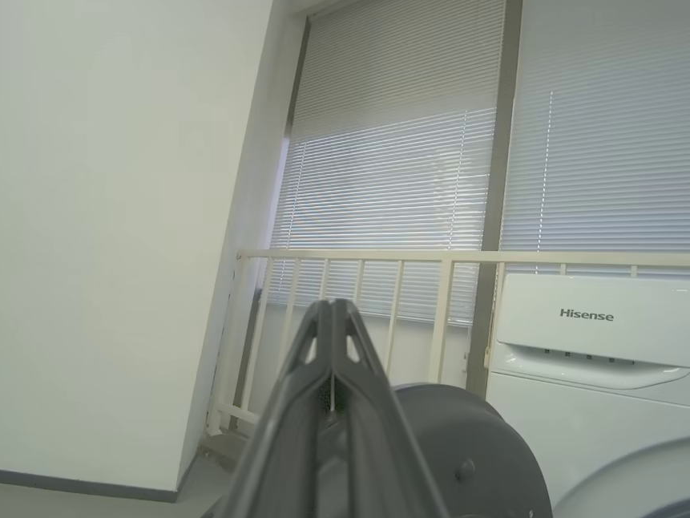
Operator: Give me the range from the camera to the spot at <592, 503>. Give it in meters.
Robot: Approximately 0.425 m.
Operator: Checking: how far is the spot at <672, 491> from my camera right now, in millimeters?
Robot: Approximately 392 mm.
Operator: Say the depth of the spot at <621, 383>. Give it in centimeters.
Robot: Approximately 43.4 cm.
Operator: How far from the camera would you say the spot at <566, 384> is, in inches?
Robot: Approximately 18.2 in.
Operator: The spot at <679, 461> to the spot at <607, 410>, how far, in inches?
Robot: Approximately 3.1 in.
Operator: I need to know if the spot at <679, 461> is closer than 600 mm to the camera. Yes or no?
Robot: Yes.
